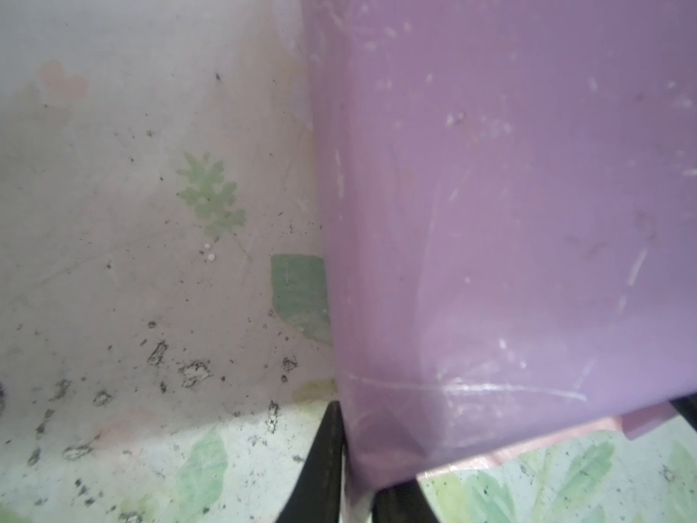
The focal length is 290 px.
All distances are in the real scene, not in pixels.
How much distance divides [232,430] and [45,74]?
0.493 feet

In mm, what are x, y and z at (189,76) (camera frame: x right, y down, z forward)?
(-66, -72, 123)

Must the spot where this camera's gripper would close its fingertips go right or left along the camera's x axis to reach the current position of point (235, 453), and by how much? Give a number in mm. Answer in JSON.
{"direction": "left", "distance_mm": 50}

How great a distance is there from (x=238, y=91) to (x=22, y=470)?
159mm

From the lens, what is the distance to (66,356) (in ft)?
0.383

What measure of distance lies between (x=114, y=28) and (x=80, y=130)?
0.135 feet

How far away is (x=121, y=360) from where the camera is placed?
12.0 cm

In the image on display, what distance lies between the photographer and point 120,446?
120 mm

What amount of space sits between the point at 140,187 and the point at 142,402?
0.264ft

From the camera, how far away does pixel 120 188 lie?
0.391ft

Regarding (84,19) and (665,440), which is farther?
(665,440)

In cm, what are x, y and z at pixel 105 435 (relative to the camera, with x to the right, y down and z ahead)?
(-9.4, 6.3, 11.9)

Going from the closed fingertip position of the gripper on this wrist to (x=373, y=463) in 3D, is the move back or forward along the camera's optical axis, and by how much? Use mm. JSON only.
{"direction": "back", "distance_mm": 19}

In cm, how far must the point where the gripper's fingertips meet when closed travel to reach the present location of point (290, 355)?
4.6

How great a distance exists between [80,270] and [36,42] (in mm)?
83

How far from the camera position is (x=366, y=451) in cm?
8.0

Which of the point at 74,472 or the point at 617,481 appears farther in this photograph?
the point at 617,481

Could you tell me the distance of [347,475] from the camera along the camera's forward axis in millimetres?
84

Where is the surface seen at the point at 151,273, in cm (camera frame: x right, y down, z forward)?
(-7.9, 0.4, 12.1)

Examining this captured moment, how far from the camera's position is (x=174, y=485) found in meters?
0.124

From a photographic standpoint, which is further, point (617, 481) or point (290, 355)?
point (617, 481)

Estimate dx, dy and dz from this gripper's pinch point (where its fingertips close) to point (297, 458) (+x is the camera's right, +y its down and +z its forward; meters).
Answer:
(-0.024, 0.033, 0.036)

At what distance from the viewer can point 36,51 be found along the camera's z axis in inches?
4.48

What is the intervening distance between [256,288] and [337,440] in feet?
0.231

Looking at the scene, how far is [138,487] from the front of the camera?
0.122 meters
